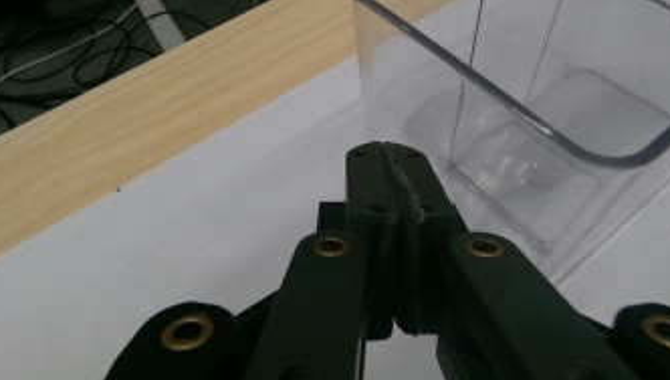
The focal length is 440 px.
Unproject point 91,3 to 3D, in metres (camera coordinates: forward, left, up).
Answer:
(1.384, 0.766, 0.589)

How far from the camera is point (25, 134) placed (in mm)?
250

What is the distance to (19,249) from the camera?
0.185 metres

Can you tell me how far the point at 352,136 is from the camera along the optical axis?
7.70 inches

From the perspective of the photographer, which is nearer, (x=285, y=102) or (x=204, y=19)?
(x=285, y=102)

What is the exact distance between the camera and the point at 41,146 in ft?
0.797

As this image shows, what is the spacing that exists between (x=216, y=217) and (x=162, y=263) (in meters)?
0.027

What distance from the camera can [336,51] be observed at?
0.256 m

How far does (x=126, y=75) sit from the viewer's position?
266 mm

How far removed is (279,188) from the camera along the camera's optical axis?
0.609 ft

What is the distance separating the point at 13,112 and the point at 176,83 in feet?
3.864

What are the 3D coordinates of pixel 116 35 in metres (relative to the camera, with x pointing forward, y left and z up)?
(1.282, 0.638, 0.451)

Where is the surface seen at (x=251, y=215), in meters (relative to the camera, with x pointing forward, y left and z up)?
(0.180, 0.034, -0.010)

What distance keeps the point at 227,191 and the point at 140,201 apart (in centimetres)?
3.8

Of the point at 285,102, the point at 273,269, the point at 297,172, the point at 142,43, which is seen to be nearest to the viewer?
the point at 273,269

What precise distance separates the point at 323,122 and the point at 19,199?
0.522 feet

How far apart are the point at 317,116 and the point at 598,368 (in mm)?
168

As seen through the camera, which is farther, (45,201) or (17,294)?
(45,201)

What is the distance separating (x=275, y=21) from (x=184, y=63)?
0.062 meters

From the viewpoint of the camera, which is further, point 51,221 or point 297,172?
point 51,221

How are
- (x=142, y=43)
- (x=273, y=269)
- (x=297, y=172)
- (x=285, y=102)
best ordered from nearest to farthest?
(x=273, y=269)
(x=297, y=172)
(x=285, y=102)
(x=142, y=43)

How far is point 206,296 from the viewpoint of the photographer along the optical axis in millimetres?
164

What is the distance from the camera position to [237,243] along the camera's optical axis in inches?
6.86
